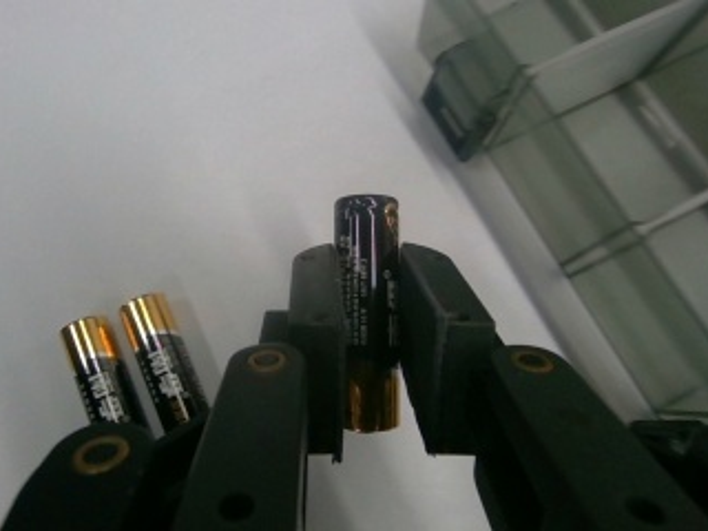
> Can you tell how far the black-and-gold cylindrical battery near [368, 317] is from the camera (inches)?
~4in
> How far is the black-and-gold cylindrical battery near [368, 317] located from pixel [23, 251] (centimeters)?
~13cm
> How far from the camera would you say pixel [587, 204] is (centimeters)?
~13cm
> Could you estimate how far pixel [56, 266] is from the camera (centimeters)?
~15cm
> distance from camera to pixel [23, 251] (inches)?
~6in
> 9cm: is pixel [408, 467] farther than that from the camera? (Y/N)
Y
